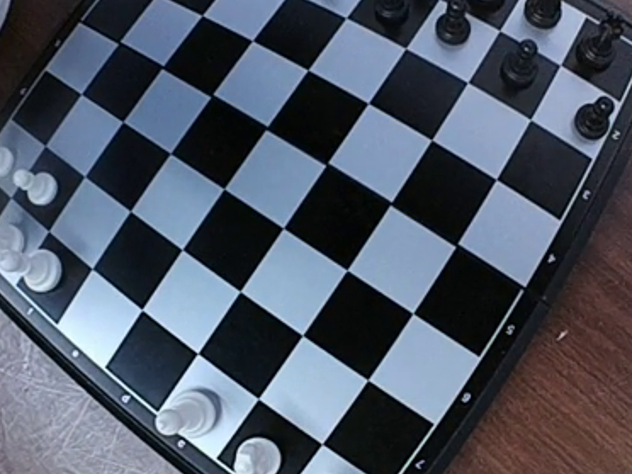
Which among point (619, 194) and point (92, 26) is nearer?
point (619, 194)

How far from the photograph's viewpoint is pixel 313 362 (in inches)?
8.90

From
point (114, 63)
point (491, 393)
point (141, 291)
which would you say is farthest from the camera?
point (114, 63)

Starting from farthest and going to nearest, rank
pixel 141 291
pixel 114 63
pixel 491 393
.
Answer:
pixel 114 63
pixel 141 291
pixel 491 393

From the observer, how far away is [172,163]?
250mm

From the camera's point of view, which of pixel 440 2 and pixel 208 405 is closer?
pixel 208 405

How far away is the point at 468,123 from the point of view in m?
0.235

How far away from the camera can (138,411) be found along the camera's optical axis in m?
0.231

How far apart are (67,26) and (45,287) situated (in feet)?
0.464

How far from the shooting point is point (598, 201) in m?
0.223

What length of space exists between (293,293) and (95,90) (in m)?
0.140

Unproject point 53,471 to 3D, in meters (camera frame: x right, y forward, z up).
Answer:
(-0.128, 0.248, -0.117)

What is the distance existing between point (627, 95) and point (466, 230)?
0.326 ft

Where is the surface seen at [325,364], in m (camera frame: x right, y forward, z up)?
(0.004, 0.225, -0.050)

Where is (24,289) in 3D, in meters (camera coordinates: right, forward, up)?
(-0.138, 0.249, -0.026)

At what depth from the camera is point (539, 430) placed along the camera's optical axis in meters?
0.223

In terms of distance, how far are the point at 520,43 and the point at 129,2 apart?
0.194m

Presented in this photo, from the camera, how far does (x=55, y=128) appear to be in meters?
0.264

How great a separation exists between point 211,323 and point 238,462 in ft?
0.192

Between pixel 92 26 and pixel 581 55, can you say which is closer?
pixel 581 55

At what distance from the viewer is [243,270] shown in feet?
0.777

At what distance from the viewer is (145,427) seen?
0.230 metres

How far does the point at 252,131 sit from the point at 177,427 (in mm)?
128
